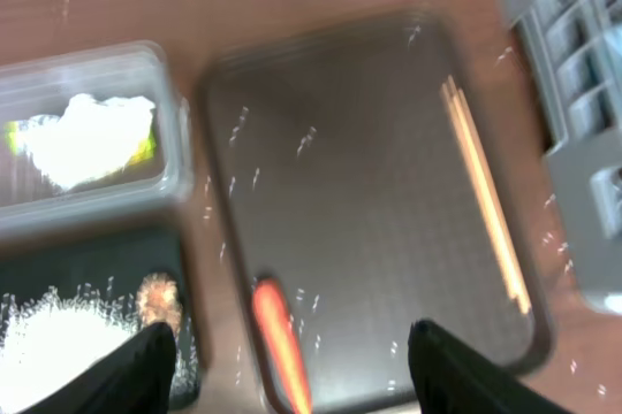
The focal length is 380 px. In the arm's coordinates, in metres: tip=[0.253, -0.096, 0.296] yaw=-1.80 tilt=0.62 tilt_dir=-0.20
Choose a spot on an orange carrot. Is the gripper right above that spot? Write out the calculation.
Orange carrot: at (268, 303)
Where the gripper would land: (297, 287)
Offset right in the image ~ -0.027 m
Offset up in the image ~ -0.015 m
Image right, in the arm's axes = (cos(yaw), sin(yaw)) = (cos(-1.80), sin(-1.80)) = (-0.227, -0.974)
Image up, in the arm's axes = (-sin(yaw), cos(yaw)) = (0.974, -0.227)
Move = offset right * image right + offset up * image up = -0.027 * (-0.227, -0.974) + (-0.015) * (0.974, -0.227) = (-0.008, 0.030) m
Target = tip + move = (0.253, -0.096) + (-0.008, 0.030) = (0.245, -0.066) m
Distance to move = sqrt((-0.008)**2 + 0.030**2) = 0.031 m
Lined up (within 0.02 m)? 0.031 >= 0.02, so no
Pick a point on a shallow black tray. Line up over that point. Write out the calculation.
Shallow black tray: at (355, 223)
Where the gripper would land: (297, 287)
Offset right in the image ~ 0.061 m
Offset up in the image ~ 0.067 m
Image right, in the arm's axes = (cos(yaw), sin(yaw)) = (cos(-1.80), sin(-1.80)) = (-0.227, -0.974)
Image up, in the arm's axes = (-sin(yaw), cos(yaw)) = (0.974, -0.227)
Move = offset right * image right + offset up * image up = 0.061 * (-0.227, -0.974) + 0.067 * (0.974, -0.227) = (0.051, -0.075) m
Target = tip + move = (0.253, -0.096) + (0.051, -0.075) = (0.304, -0.171) m
Distance to move = sqrt(0.051**2 + (-0.075)**2) = 0.091 m
Lined up before moving (within 0.02 m)? 0.091 >= 0.02, so no
